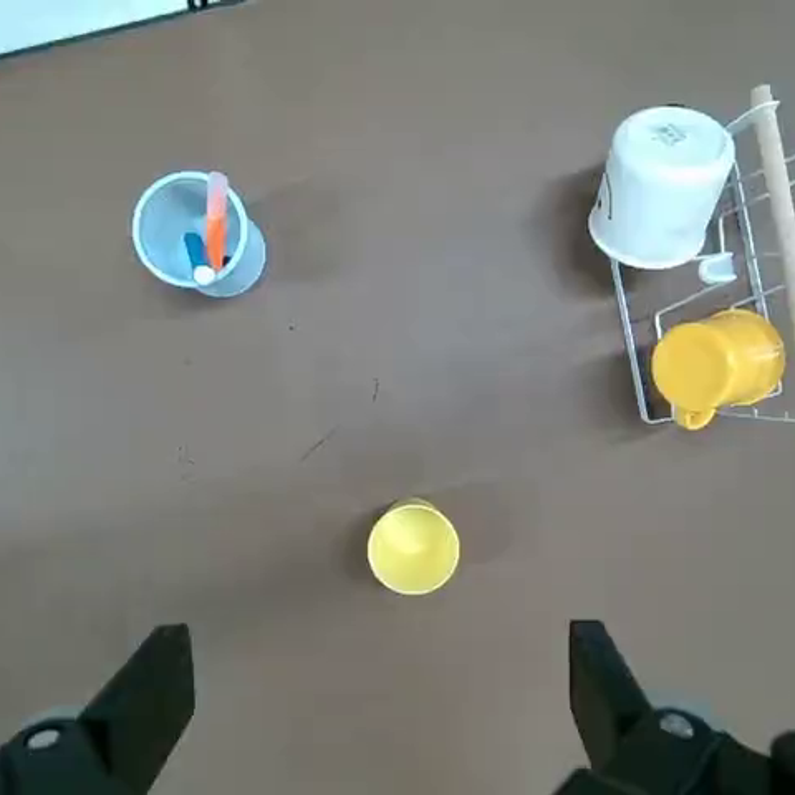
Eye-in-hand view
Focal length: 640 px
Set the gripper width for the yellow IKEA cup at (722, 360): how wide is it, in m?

0.066 m

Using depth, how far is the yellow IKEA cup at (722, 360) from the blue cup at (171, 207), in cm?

44.5 cm

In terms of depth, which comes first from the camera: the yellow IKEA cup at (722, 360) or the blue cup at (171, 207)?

The yellow IKEA cup

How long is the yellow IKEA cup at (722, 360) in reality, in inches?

3.7 in

